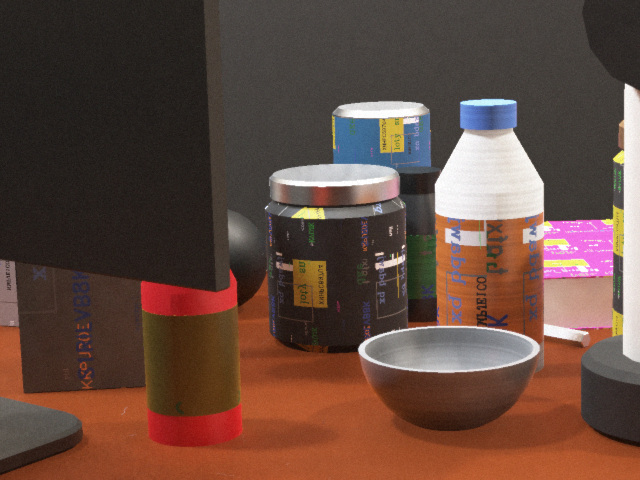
Q1. How far into the scene is the bottle at <490, 228>, counting from the camera (cm)?
A1. 83.4 cm

Q2. quick q: the jar at <335, 256> under 200 cm from the cam? Yes or no?
A2. Yes

Q3. For this image, is the camera closer to the bowl at <449, 390> or not, when compared with pixel <611, 252>? Yes or no?
A3. Yes

Q4. How far does the camera sit from pixel <635, 385> (cm)?
A4. 72.2 cm

Q5. Say whether pixel <340, 161> is located less than 60 cm from the camera that shot this. Yes or no?
A5. No

